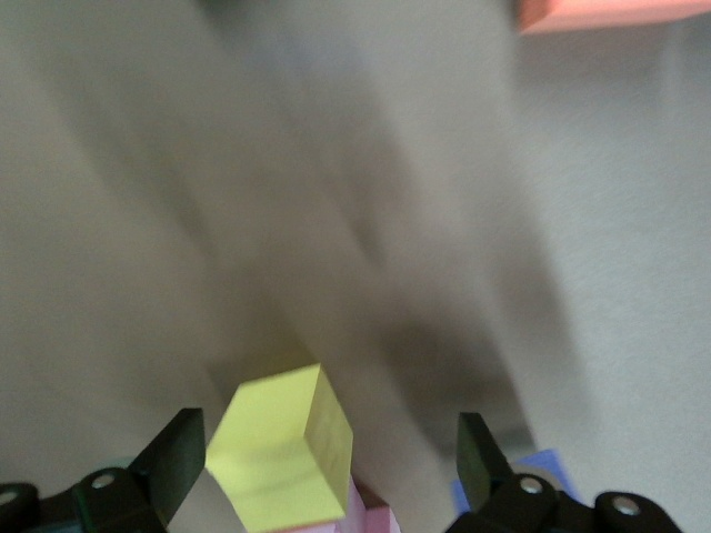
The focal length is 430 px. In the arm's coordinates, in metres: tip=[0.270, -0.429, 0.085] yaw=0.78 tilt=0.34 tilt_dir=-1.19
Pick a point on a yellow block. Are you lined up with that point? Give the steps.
Yellow block: at (280, 449)
Where the gripper would land: (362, 313)
Error right in the image ≈ -0.035 m
Error up in the image ≈ -0.045 m
Image right, in the arm's axes = (cos(yaw), sin(yaw)) = (cos(0.78), sin(0.78)) = (0.711, 0.703)
Image up, in the arm's axes = (-sin(yaw), cos(yaw)) = (-0.703, 0.711)
Move = error right × image right + error up × image up = -0.035 × (0.711, 0.703) + (-0.045) × (-0.703, 0.711) = (0.007, -0.057) m
Target = tip + move = (0.270, -0.429) + (0.007, -0.057) = (0.277, -0.486) m
Distance to move = √(0.007² + (-0.057)²) = 0.057 m
Lined up (within 0.02 m)? 0.057 ≥ 0.02, so no
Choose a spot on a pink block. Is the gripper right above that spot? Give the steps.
Pink block: at (579, 17)
Where the gripper would land: (362, 313)
Error right in the image ≈ 0.087 m
Error up in the image ≈ 0.143 m
Image right, in the arm's axes = (cos(yaw), sin(yaw)) = (cos(0.78), sin(0.78)) = (0.711, 0.703)
Image up, in the arm's axes = (-sin(yaw), cos(yaw)) = (-0.703, 0.711)
Move = error right × image right + error up × image up = 0.087 × (0.711, 0.703) + 0.143 × (-0.703, 0.711) = (-0.039, 0.163) m
Target = tip + move = (0.270, -0.429) + (-0.039, 0.163) = (0.231, -0.266) m
Distance to move = √((-0.039)² + 0.163²) = 0.168 m
Lined up (within 0.02 m)? 0.168 ≥ 0.02, so no
